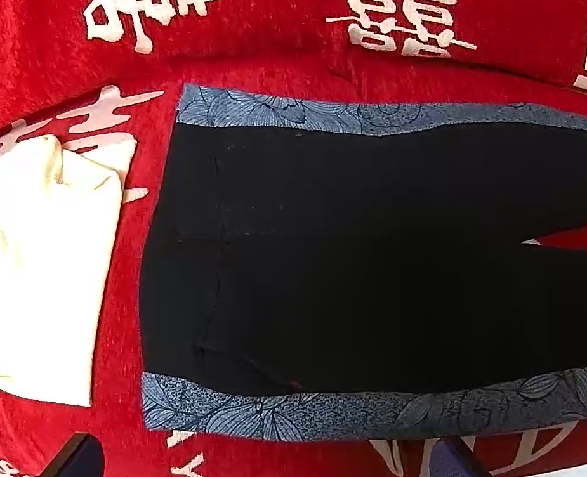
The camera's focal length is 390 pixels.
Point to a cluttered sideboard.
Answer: Cluttered sideboard not found
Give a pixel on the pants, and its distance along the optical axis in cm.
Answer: (420, 265), 32.9 cm
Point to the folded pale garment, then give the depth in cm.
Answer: (7, 271), 36.3 cm
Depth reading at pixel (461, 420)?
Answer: 27.1 cm
